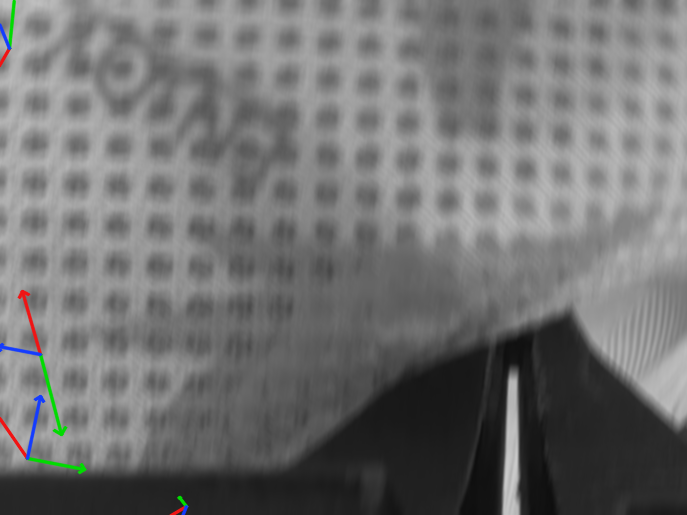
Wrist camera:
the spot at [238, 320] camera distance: 11.3 cm.
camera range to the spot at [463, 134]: 11.0 cm.
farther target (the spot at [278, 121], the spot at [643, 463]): The spot at [278, 121].
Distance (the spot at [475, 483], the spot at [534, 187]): 4.1 cm.
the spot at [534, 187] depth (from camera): 11.0 cm.
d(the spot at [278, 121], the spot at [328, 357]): 2.6 cm.
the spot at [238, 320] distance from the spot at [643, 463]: 4.9 cm.
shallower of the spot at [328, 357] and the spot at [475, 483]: The spot at [475, 483].
